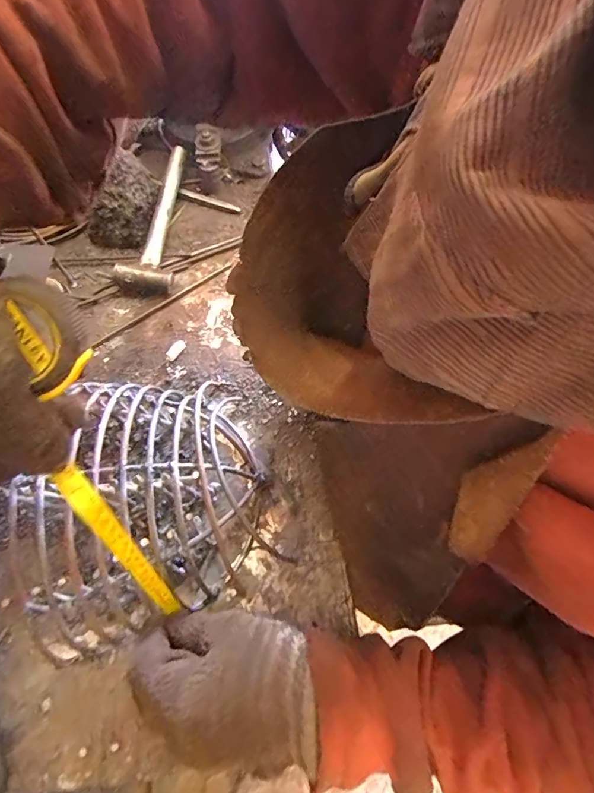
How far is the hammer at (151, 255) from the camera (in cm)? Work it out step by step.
Edges: (175, 146), (161, 296)
Real span across the line of sight ~ 21.6 cm
Apparent span = sqrt((175 - 161)**2 + (296 - 146)**2) = 151 px
Focal length ~ 420 px
Distance from the camera = focal length * real span / apparent span = 420 * 21.6 / 151 = 60.1 cm
